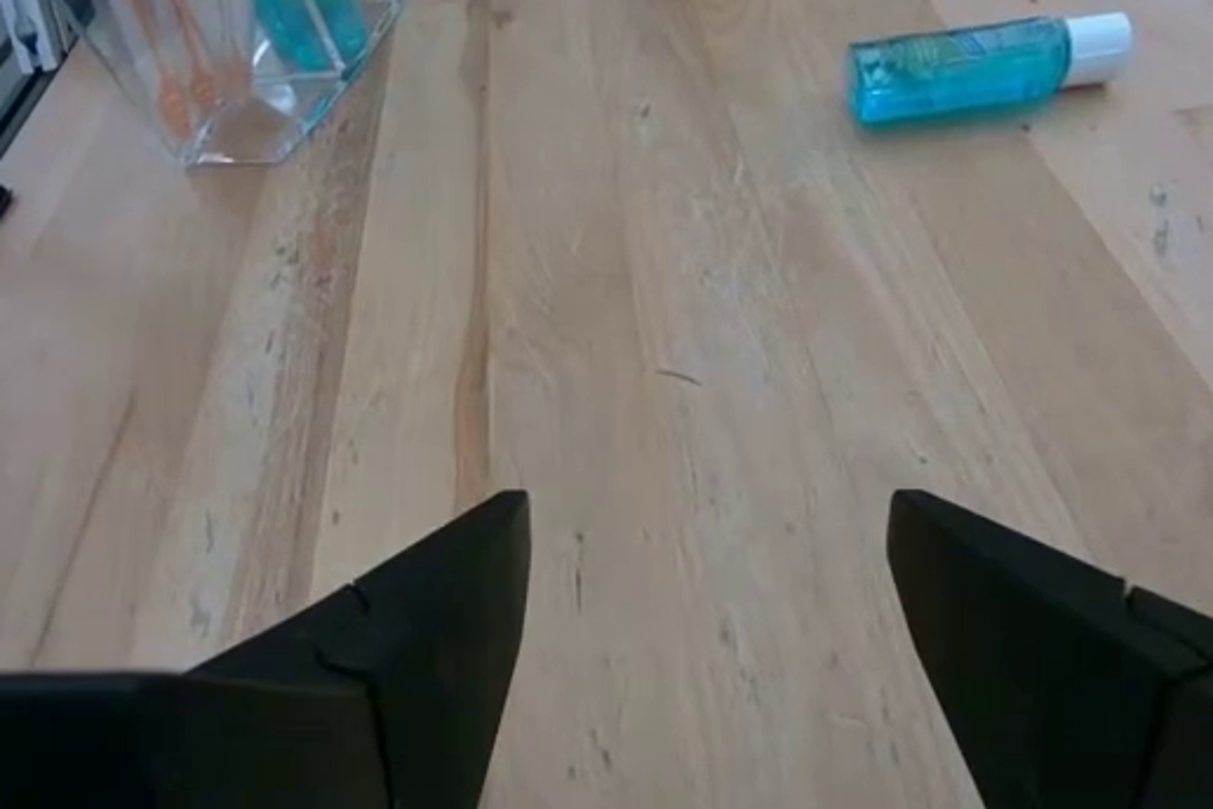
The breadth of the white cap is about 2 cm.
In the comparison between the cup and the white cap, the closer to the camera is the white cap.
